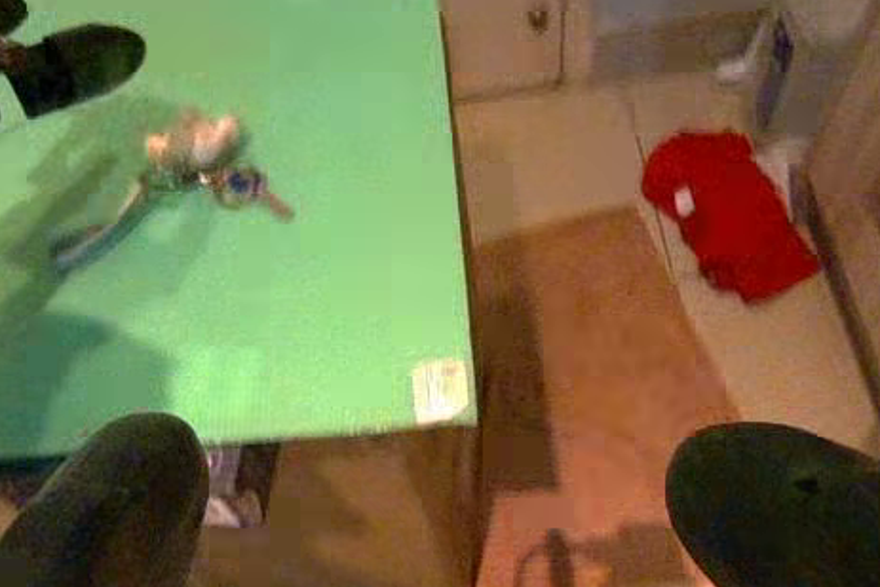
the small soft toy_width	119 millimeters
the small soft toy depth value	957 millimeters
